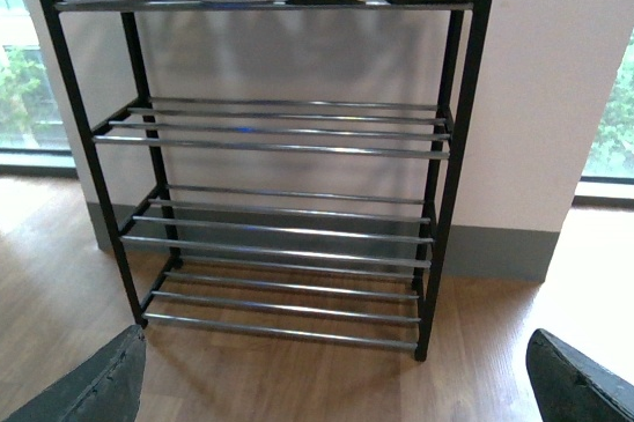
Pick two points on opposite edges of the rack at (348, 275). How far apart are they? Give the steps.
Physical size ~ 50.5 cm
Edges: (87, 157), (463, 157)
Size in pixels = 463 - 87 = 376 px
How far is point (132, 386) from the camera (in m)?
0.090
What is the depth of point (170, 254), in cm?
96.8
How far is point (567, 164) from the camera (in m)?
0.745
